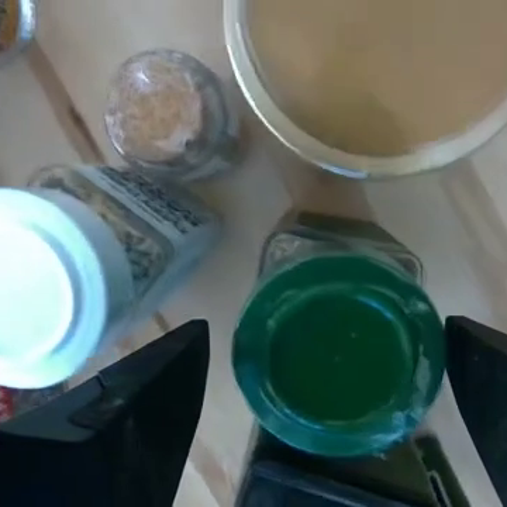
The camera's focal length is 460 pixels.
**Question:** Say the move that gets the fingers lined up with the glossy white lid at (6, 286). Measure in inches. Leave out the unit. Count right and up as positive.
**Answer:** [-2.7, +0.7]

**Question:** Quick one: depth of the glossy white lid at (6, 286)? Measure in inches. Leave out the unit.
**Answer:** 3.8

